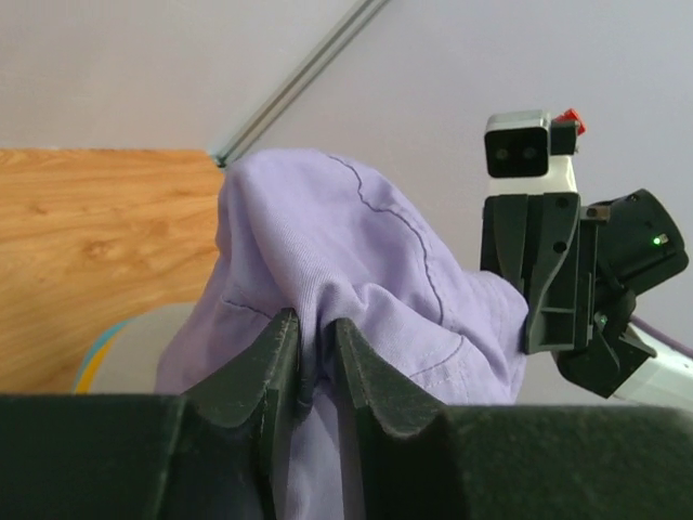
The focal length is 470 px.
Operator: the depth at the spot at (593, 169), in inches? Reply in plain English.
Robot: The z-distance from the camera to the spot at (593, 169) is 29.4in.
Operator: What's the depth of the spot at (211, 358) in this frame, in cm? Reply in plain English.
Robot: The camera is separated from the spot at (211, 358) by 15.5cm.
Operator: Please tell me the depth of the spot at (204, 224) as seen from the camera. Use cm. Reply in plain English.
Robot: The spot at (204, 224) appears at a camera distance of 71.0cm.
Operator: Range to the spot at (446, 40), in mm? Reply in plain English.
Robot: The spot at (446, 40) sits 774mm from the camera.
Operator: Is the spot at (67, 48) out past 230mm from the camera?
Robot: Yes.
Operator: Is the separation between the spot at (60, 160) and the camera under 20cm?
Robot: No.
